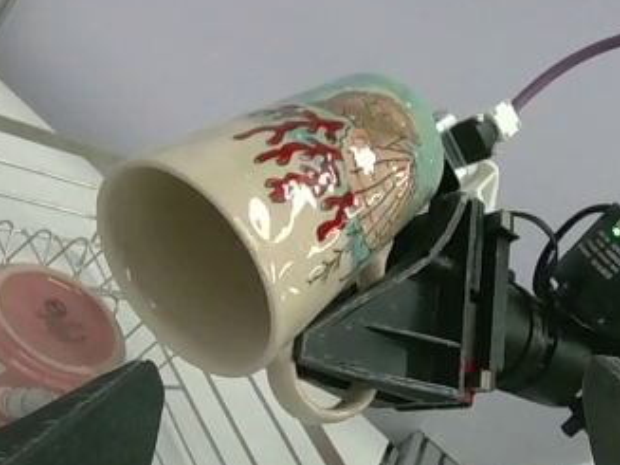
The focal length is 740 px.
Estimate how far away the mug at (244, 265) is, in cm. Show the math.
Physical size ≈ 12.2 cm
Edges: (211, 373), (297, 94)
Apparent size = √((297 - 211)² + (373 - 94)²) = 292 px
Depth = focal length × physical size / apparent size = 740 × 12.2 / 292 = 30.9 cm
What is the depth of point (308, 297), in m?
0.272
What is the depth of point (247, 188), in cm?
25.5
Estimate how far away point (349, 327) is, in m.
0.315
